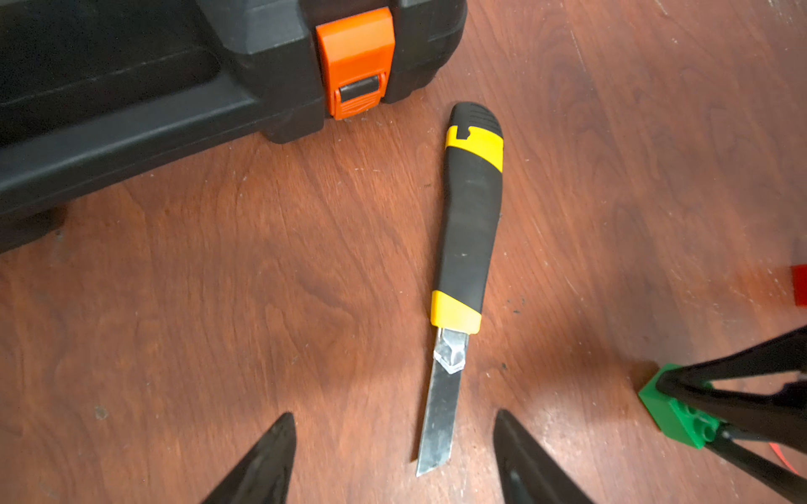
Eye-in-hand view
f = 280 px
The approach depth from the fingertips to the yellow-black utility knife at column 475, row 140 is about 13.4 cm.
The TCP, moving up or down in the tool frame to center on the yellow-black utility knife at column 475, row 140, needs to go 7.0 cm up.
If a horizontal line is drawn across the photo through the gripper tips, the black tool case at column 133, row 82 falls above it.
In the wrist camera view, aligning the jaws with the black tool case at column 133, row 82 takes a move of 12.8 cm left and 9.8 cm up.
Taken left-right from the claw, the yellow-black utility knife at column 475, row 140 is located 5.0 cm right.
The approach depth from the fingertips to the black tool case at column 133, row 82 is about 9.6 cm.
